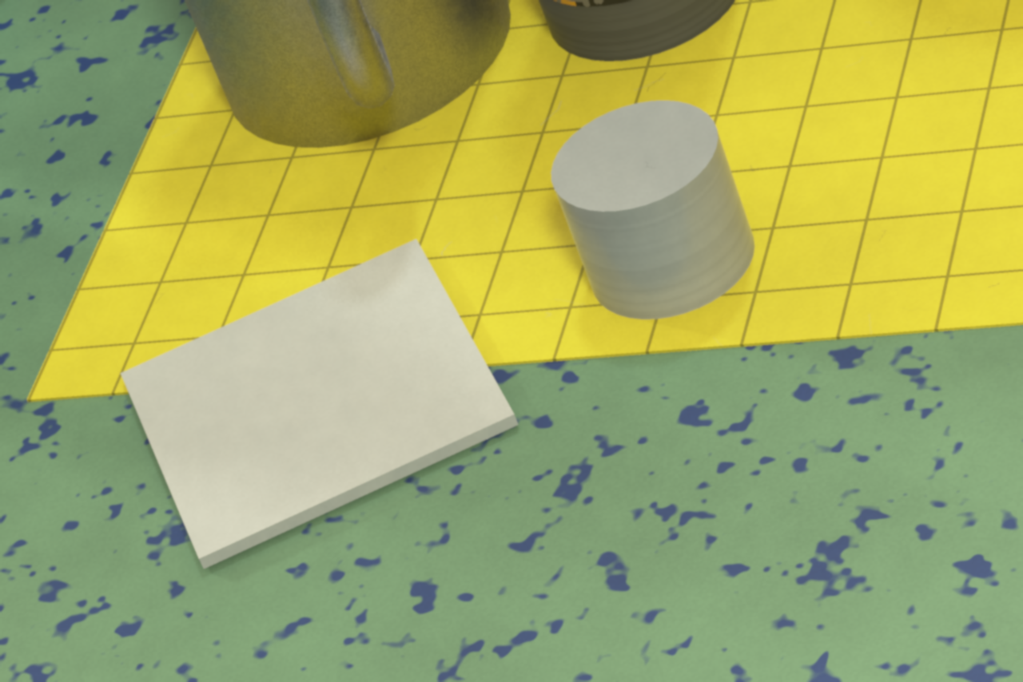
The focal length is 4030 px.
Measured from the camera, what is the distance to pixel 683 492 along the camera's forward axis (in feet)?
2.477

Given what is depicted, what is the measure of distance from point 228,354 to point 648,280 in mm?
93

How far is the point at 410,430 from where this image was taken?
788mm

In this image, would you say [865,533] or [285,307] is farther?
[285,307]

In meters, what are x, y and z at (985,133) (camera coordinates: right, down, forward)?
(0.095, -0.042, 0.809)

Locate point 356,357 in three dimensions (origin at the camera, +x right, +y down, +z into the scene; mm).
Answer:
(-31, 3, 811)

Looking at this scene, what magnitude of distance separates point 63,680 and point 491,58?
0.615ft

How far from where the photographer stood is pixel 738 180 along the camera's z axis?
0.822 meters

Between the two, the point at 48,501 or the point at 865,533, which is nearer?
the point at 865,533

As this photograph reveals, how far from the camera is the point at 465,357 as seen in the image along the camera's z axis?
31.50 inches

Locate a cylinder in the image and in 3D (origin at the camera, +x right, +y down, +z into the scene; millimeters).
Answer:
(654, 209), at (28, -25, 778)

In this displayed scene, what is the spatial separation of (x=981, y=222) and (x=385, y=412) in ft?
0.402

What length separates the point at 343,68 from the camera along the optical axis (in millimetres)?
820

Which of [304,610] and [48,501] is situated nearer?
[304,610]

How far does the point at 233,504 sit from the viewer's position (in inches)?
30.97

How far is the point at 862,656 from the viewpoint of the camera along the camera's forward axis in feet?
2.321

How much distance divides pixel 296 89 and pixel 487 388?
107 mm

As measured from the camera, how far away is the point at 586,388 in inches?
30.98
